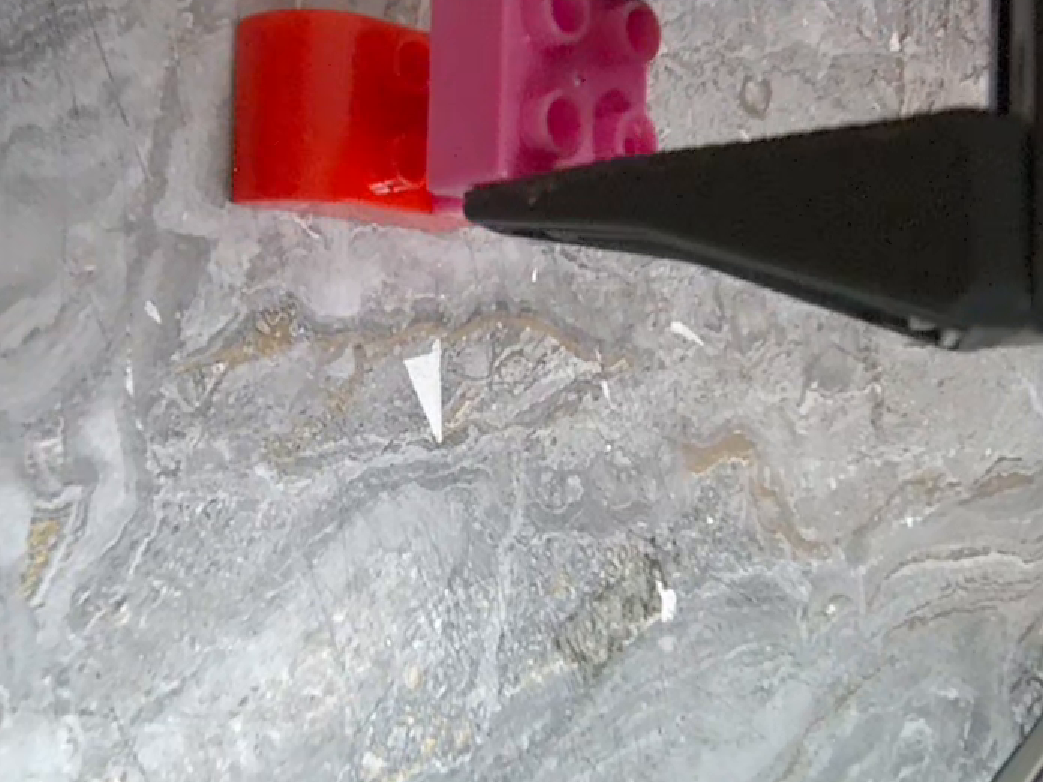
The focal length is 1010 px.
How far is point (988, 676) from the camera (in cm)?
35.7
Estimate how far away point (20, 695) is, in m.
0.165
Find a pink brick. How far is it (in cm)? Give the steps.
Pixel: (540, 39)
Edges: (431, 74), (647, 77)
Size in pixels = √((647 - 431)² + (77 - 74)²) = 216 px
Actual size ≈ 3.4 cm
Depth = focal length · actual size / size in pixels = 1010 · 3.4 / 216 = 15.9 cm
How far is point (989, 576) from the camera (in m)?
0.355
